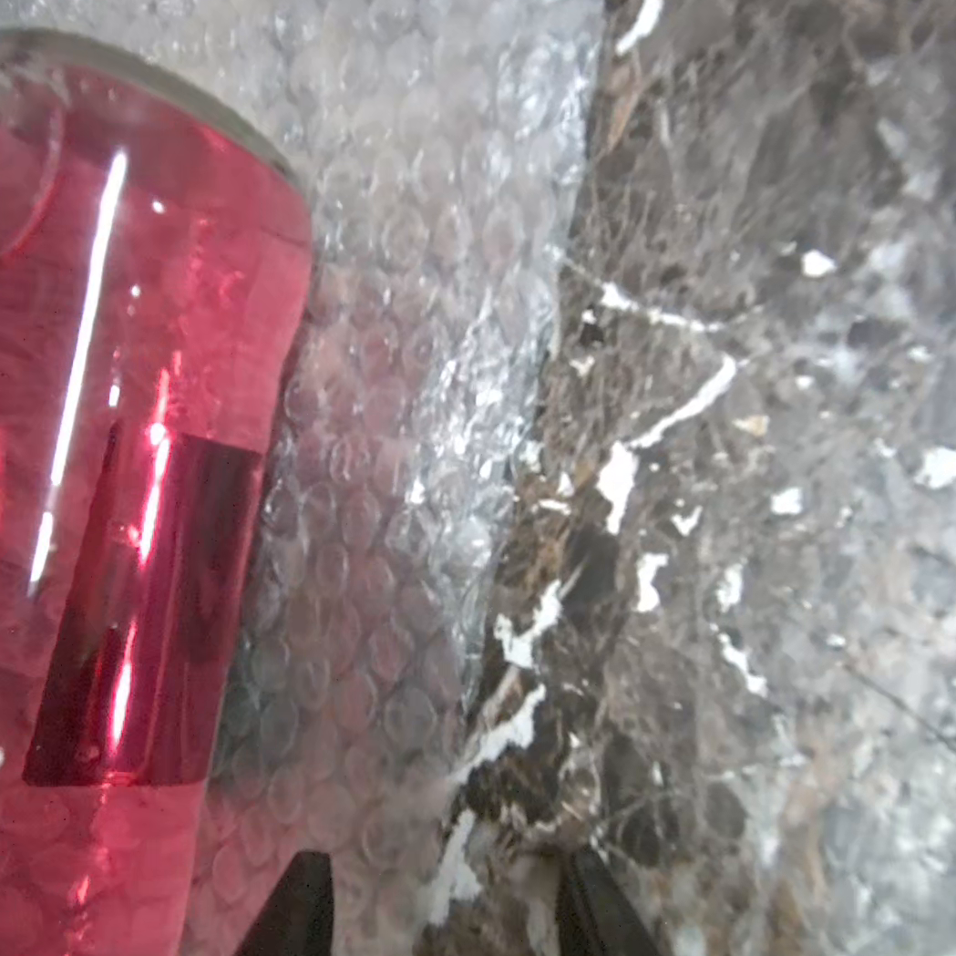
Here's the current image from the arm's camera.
The separation between the fingertips and the wrap seen at (x=409, y=371) measures 8.1 cm.
